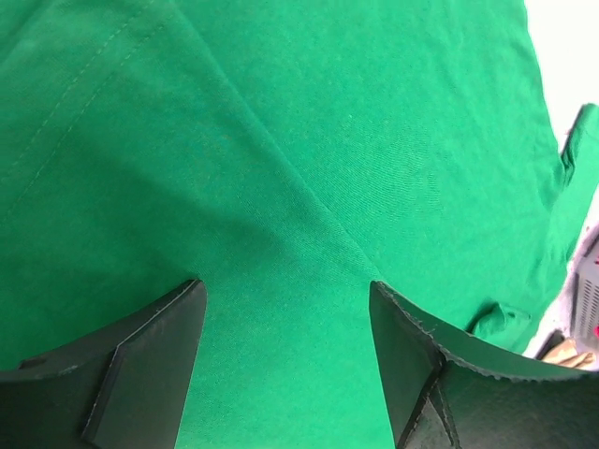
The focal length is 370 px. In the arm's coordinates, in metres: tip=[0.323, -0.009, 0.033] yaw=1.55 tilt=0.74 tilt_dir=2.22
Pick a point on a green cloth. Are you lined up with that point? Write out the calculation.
Green cloth: pixel (287, 153)
Spot straight below the gripper: (264, 270)
Gap right in the image ~ 0.015 m
Gap up in the image ~ 0.049 m
Image right, in the arm's axes = (cos(yaw), sin(yaw)) = (cos(1.55), sin(1.55)) = (0.021, 1.000)
Image up, in the arm's axes = (-sin(yaw), cos(yaw)) = (-1.000, 0.021)
Move = gap right * image right + gap up * image up = 0.015 * (0.021, 1.000) + 0.049 * (-1.000, 0.021) = (-0.049, 0.016) m
New position = tip + move = (0.323, -0.009) + (-0.049, 0.016) = (0.274, 0.007) m
Length of the move = sqrt((-0.049)**2 + 0.016**2) = 0.052 m
Lined up (within 0.02 m)? 0.052 >= 0.02, so no
